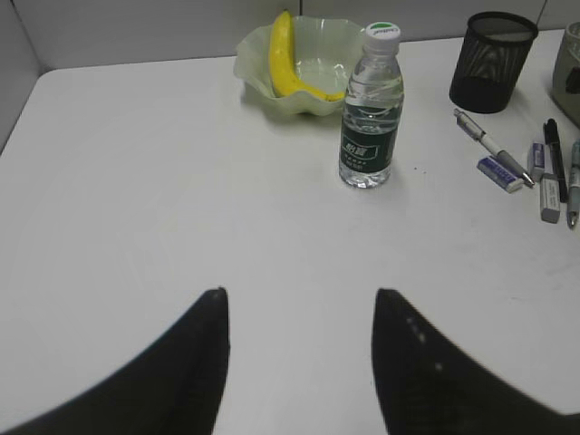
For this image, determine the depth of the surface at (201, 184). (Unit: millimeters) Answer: Approximately 503 mm
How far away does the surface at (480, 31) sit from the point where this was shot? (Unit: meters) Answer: Approximately 0.566 m
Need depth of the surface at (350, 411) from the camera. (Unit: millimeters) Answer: Approximately 333 mm
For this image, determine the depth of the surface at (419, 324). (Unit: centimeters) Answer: Approximately 9.6 cm
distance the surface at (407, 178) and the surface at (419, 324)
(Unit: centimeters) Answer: Approximately 42.5 cm
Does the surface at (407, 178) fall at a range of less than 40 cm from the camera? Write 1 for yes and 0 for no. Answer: 0
